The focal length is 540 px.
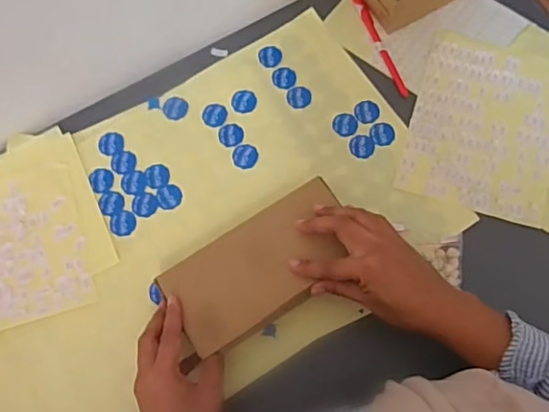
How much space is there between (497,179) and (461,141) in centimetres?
5.7

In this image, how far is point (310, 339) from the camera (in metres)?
0.519

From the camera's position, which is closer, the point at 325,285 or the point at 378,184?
the point at 325,285

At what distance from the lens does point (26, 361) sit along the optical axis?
53.9 centimetres

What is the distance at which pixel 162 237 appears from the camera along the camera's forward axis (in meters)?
0.573

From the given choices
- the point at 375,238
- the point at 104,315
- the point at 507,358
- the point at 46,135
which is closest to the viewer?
the point at 507,358

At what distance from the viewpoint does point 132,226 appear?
22.79 inches

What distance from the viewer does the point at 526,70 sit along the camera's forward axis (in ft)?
2.013

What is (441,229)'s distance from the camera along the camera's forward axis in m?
0.560

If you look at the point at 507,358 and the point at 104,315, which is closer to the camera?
the point at 507,358

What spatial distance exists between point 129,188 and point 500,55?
444mm

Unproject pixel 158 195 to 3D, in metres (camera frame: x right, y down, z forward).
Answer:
(-0.123, -0.011, 0.588)

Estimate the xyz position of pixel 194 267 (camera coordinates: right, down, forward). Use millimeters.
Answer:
(-79, 61, 541)

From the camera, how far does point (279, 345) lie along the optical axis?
523 millimetres

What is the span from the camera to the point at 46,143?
60.3 centimetres

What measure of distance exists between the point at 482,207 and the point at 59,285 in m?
0.444

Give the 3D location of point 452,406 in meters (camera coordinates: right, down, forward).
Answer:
(0.100, 0.113, 0.298)

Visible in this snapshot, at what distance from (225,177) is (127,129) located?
12.4cm

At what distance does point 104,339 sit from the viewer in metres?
0.539

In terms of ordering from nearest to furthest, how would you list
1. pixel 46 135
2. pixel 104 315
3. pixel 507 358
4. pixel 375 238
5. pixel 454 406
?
pixel 454 406, pixel 507 358, pixel 375 238, pixel 104 315, pixel 46 135

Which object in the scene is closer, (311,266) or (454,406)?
(454,406)

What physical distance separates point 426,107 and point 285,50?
0.175 m

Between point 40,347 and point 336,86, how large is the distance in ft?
1.364
